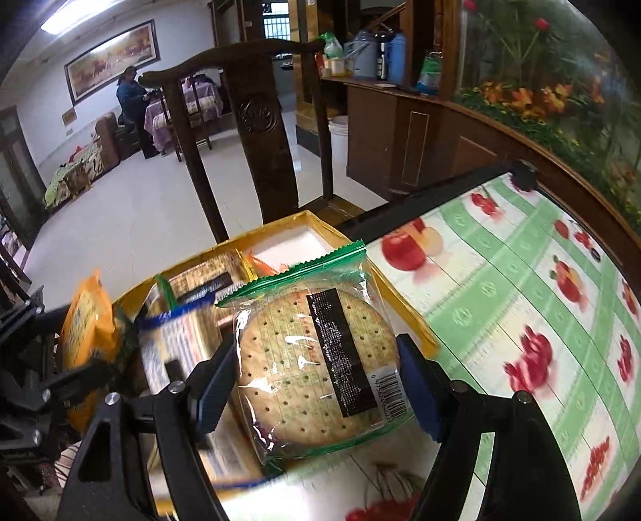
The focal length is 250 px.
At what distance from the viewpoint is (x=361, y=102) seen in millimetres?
1187

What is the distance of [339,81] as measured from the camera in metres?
1.21

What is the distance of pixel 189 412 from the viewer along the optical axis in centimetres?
6.3

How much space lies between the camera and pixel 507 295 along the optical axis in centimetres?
22.0

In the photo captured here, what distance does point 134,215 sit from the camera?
5.447 feet

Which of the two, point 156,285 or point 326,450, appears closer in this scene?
point 326,450

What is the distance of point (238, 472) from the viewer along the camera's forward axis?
94 mm

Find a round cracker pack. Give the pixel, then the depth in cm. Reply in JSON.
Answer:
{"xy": [317, 361], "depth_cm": 9.9}

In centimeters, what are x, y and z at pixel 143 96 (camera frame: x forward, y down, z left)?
(186.3, -214.0, 214.5)

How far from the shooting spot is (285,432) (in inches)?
3.29

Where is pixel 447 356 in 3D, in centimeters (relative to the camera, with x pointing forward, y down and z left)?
(18.9, 7.6, -11.5)

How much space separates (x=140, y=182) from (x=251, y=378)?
2.93 meters

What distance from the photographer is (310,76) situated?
18.82 inches

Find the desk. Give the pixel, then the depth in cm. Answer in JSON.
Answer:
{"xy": [521, 321], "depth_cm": 19.8}

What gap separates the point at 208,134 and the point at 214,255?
125.07 inches

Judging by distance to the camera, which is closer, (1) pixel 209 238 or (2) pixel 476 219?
(2) pixel 476 219

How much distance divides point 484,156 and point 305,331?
128.4cm

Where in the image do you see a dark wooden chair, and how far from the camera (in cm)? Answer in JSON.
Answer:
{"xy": [257, 120], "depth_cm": 47.2}

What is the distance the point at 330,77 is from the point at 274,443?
1814mm

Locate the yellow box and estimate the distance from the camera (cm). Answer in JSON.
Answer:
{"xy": [405, 317], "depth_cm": 17.7}

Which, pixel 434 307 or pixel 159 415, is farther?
pixel 434 307
